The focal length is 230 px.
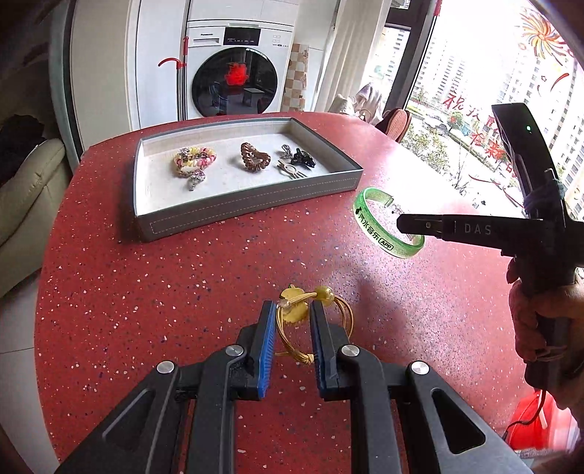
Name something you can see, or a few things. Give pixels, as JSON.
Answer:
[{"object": "yellow hair tie", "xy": [309, 321]}]

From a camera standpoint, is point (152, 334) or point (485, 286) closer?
point (152, 334)

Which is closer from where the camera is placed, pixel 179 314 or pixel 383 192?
pixel 179 314

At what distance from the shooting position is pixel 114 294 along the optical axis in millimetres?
158

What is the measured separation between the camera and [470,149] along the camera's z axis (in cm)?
82.2

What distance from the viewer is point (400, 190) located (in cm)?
36.0

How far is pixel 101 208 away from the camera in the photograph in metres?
0.22

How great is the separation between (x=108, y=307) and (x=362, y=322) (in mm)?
233

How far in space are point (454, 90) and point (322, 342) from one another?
1309 mm

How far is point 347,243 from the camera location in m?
0.25

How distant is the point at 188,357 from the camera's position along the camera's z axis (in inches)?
5.54

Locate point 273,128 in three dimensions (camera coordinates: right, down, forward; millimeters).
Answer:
(-37, -212, 408)

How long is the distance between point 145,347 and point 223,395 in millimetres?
134

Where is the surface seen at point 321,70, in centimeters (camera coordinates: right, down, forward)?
(20.8, -121.4, 131.4)

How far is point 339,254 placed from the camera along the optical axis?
0.771 feet

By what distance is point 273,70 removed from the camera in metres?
1.06

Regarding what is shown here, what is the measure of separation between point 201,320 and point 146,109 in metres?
1.30

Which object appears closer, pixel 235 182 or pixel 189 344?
pixel 189 344
